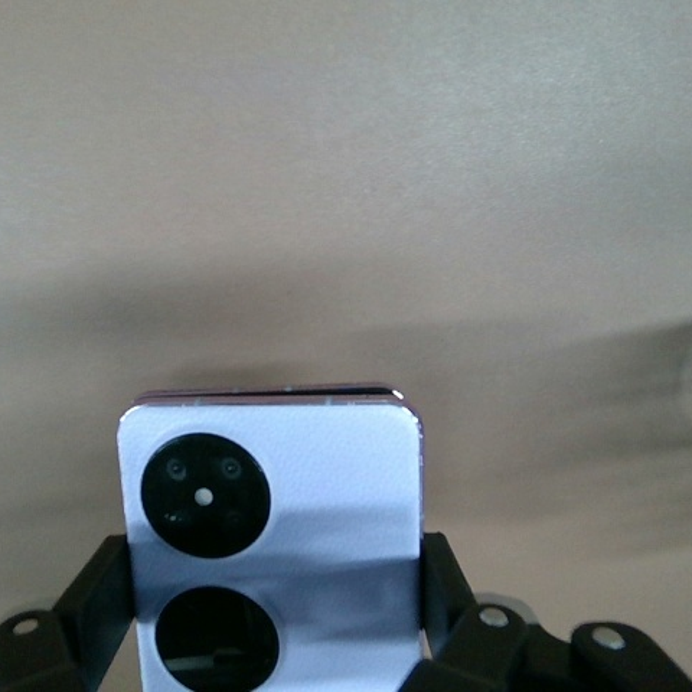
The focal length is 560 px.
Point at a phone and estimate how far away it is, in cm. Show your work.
Pixel: (270, 503)
Endpoints: (129, 538), (421, 538)
Apparent size = 421 − 129 = 292 px
Physical size ≈ 6.8 cm
Depth = focal length × physical size ÷ apparent size = 560 × 6.8 ÷ 292 = 13.0 cm
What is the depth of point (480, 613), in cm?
11.0
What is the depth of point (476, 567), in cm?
24.7
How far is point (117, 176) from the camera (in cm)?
20.9
